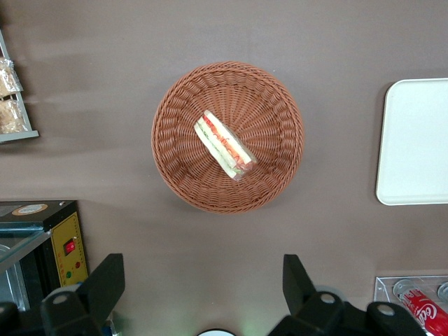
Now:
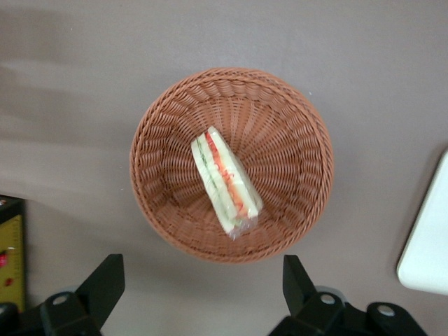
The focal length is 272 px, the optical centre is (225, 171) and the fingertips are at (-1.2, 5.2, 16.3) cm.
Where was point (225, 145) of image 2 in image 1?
[218, 121]
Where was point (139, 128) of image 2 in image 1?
[154, 122]
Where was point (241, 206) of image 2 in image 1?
[238, 157]
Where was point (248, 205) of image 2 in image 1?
[243, 155]
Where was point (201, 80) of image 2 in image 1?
[191, 77]
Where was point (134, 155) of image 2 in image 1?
[154, 143]
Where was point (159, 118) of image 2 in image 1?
[167, 112]
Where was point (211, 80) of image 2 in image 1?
[199, 76]
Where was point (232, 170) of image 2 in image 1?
[227, 136]
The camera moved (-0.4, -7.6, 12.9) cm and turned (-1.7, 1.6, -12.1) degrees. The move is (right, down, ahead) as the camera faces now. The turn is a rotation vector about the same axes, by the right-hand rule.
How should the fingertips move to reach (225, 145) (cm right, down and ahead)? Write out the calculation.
Same point in image 1: (218, 121)
Lens distortion: small
Corrected for the turn = (218, 121) rotated by (1.7, -1.6, 12.1) degrees = (222, 111)
Shift in y = 111 - 145 = -34 px
Pixels from centre = 111 - 171 = -60 px
Depth = (focal length * move down - pixels from centre * move ahead) / shift = (272 * (-7.6) - (-60) * 12.9) / (-34) = (-2067.2 - (-774)) / (-34) = -1293.2 / (-34) = 38.0 cm
Right of the camera = (x - centre x) * depth / focal length = (225 - 225) * 38.0 / 272 = 0.0 cm
Down from the camera = (y - centre y) * depth / focal length = (145 - 171) * 38.0 / 272 = -3.6 cm
Offset = (right, down, depth) - fingertips = (0.0, -3.6, 38.0) - (-1.2, 5.2, 16.3) = (1.2, -8.8, 21.7) cm
If I closed now, would that point be between the fingertips? no
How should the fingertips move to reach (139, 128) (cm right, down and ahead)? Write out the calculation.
Same point in image 1: (154, 122)
Lens distortion: small
Corrected for the turn = (154, 122) rotated by (1.7, -1.6, 12.1) degrees = (158, 98)
Shift in y = 98 - 128 = -30 px
Pixels from centre = 98 - 171 = -73 px
Depth = (focal length * move down - pixels from centre * move ahead) / shift = (272 * (-7.6) - (-73) * 12.9) / (-30) = (-2067.2 - (-941.7)) / (-30) = -1125.5 / (-30) = 37.5 cm
Right of the camera = (x - centre x) * depth / focal length = (139 - 225) * 37.5 / 272 = -11.9 cm
Down from the camera = (y - centre y) * depth / focal length = (128 - 171) * 37.5 / 272 = -5.9 cm
Offset = (right, down, depth) - fingertips = (-11.9, -5.9, 37.5) - (-1.2, 5.2, 16.3) = (-10.7, -11.1, 21.2) cm
If I closed now, would that point be between the fingertips? no
